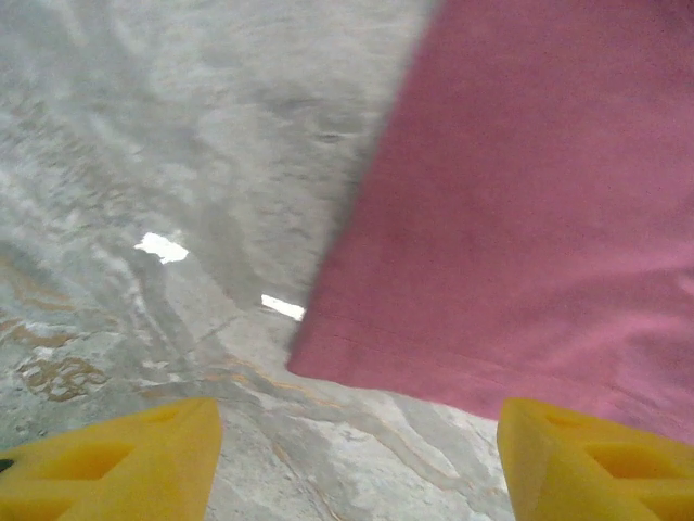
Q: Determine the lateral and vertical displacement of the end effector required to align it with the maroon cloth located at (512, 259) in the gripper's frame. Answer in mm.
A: right: 49 millimetres / up: 14 millimetres
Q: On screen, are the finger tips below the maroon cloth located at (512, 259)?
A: yes
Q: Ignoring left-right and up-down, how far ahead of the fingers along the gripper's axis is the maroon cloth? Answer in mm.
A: 53 millimetres
